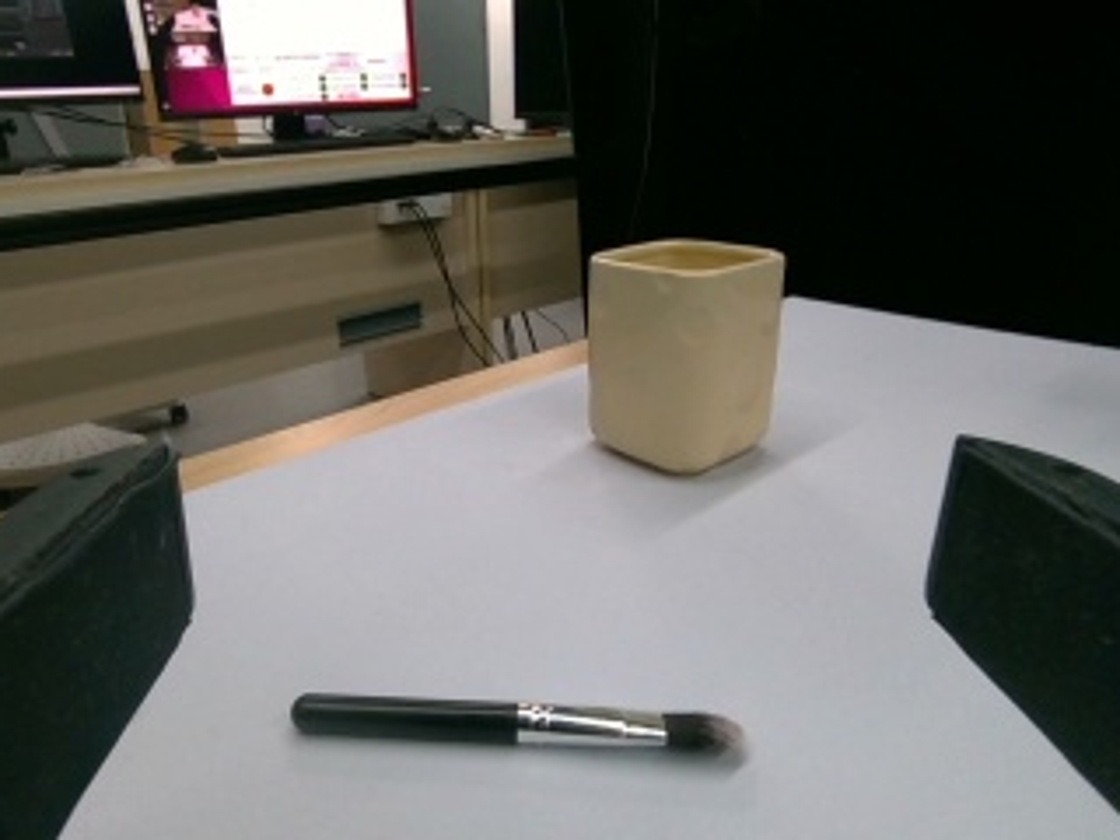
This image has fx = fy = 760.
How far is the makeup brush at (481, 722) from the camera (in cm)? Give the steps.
Physical size ≈ 14.1 cm
Opposite edges: (292, 714), (739, 733)
Size in the image = √((739 − 292)² + (733 − 714)²) = 447 px
Depth = focal length × physical size ÷ size in the image = 760 × 14.1 ÷ 447 = 24.0 cm
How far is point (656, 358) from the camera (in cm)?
38.0
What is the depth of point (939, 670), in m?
0.259
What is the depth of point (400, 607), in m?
0.310
